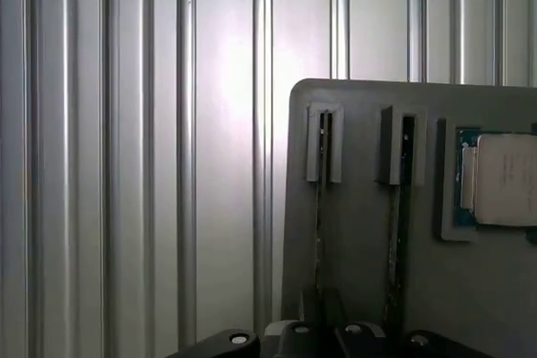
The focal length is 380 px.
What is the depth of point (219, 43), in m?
0.194
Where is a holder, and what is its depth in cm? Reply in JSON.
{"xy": [367, 287], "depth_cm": 18.5}
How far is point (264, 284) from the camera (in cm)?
19.6
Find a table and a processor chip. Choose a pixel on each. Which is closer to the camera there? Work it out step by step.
Table: at (129, 163), depth ≈ 19.5 cm
Processor chip: at (514, 179), depth ≈ 17.1 cm
Compare the depths: 17.1 < 19.5
Closer: processor chip
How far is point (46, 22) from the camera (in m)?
0.195
